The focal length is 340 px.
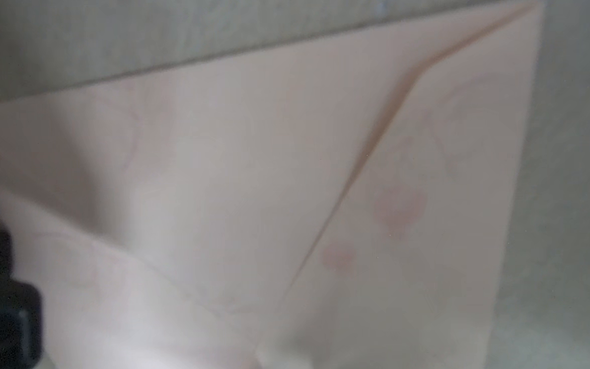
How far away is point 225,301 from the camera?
6.7 cm

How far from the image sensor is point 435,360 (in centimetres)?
7.0

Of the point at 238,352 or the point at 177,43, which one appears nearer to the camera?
the point at 177,43

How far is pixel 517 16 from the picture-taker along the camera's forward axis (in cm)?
4.7

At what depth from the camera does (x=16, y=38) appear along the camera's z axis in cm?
4.9

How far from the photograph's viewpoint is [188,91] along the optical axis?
0.170 feet

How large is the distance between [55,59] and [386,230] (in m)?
0.06

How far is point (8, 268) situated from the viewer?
6.4 centimetres

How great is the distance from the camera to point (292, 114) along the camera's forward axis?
2.10 inches

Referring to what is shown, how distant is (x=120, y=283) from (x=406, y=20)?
0.07 m

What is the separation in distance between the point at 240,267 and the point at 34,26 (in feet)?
0.15

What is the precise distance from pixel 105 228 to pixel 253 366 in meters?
0.04

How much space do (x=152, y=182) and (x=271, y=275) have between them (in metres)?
0.03

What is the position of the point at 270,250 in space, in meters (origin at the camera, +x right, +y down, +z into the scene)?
(-0.005, 0.012, 0.062)

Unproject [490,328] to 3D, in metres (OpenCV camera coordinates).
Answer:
(0.039, 0.027, 0.066)

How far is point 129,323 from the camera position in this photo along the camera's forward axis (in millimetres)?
70

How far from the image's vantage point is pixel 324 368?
0.07 metres

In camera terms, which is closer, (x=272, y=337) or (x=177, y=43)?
(x=177, y=43)

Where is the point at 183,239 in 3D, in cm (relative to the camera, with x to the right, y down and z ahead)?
(-2.0, 1.0, 6.1)

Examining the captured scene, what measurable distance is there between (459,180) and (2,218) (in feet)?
0.26
